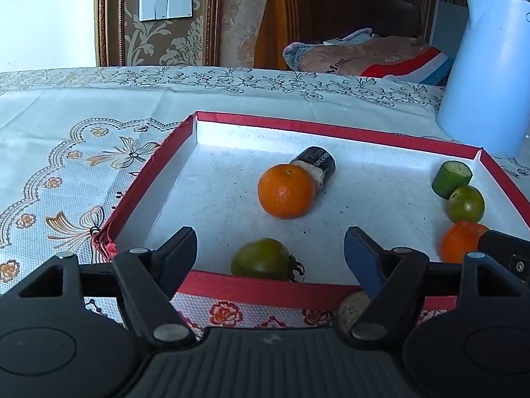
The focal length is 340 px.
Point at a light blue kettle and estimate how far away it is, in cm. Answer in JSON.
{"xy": [494, 91], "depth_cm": 37.9}
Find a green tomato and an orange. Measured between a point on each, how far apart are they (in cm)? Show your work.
Green tomato: at (466, 205), depth ≈ 24.4 cm
Orange: at (286, 189), depth ≈ 24.0 cm
Difference across the image ≈ 15.2 cm
Depth difference = 24.4 - 24.0 = 0.4 cm
Distance = √(difference across the image² + depth difference²) = √(15.2² + 0.4²) = 15.2 cm
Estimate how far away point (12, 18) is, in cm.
59.5
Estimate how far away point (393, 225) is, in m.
0.253
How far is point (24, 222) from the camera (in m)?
0.207
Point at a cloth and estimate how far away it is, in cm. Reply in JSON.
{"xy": [25, 162], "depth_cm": 27.6}
